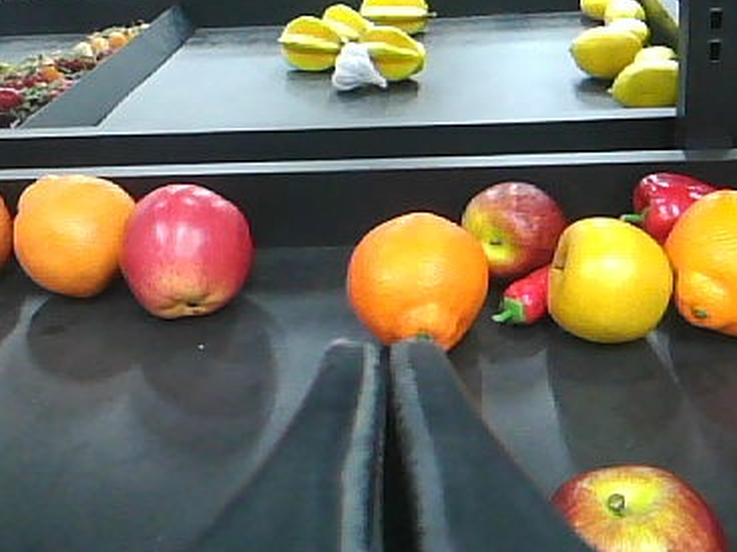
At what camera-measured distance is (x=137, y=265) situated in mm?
710

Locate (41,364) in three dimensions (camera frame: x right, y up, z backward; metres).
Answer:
(-0.225, -0.060, -0.701)

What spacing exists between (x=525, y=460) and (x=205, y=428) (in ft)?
0.634

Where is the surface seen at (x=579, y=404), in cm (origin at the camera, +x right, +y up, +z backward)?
(12.7, -7.7, -61.4)

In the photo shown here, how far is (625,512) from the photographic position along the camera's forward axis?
1.357 ft

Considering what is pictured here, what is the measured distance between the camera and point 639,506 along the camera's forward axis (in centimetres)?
41.5

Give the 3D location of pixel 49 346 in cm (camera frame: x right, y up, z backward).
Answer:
(-22.7, -4.9, -72.4)

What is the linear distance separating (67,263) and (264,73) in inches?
25.54

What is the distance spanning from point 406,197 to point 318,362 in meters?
0.190

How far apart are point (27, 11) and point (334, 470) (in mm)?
1680

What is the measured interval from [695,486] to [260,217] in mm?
425

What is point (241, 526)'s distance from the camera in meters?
0.080

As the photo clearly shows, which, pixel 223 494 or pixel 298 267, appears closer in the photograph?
pixel 223 494

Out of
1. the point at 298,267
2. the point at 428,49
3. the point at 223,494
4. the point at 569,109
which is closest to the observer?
the point at 223,494

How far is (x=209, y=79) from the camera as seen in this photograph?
1.319 meters

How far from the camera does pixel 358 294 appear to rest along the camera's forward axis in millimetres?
658

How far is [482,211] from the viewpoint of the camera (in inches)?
28.71

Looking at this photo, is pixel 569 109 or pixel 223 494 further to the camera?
pixel 569 109

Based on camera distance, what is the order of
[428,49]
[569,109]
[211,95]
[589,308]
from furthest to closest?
[428,49]
[211,95]
[569,109]
[589,308]

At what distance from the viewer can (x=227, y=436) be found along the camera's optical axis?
611 millimetres

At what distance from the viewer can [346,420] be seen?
9.7cm

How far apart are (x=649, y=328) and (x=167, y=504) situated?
0.317m

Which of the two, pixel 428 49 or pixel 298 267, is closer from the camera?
pixel 298 267
